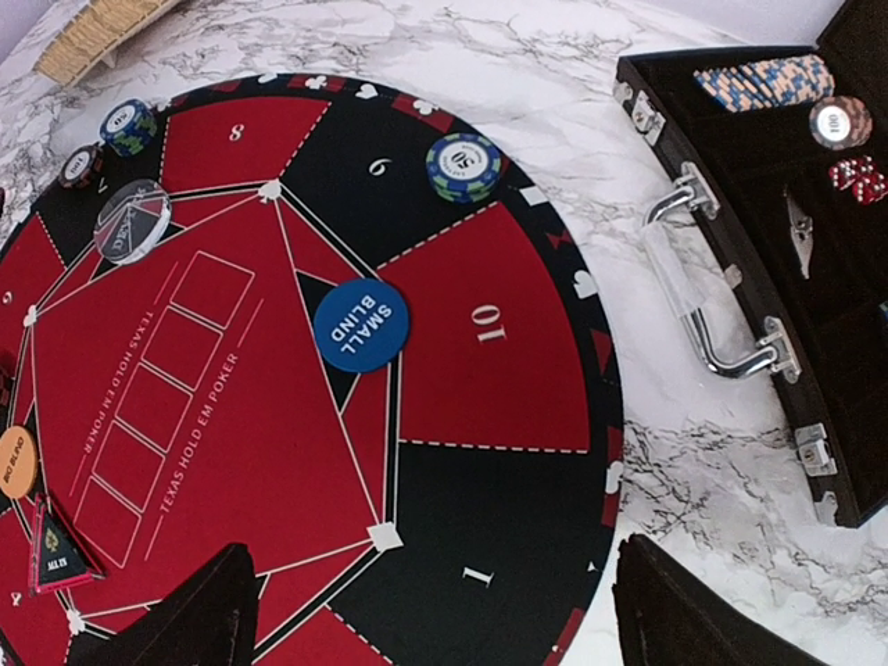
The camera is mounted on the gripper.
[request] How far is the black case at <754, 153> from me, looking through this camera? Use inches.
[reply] 9in
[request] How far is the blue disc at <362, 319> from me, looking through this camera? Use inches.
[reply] 9in
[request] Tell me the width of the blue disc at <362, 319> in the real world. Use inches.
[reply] 2in
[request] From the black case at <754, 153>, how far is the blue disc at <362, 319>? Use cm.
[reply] 26cm
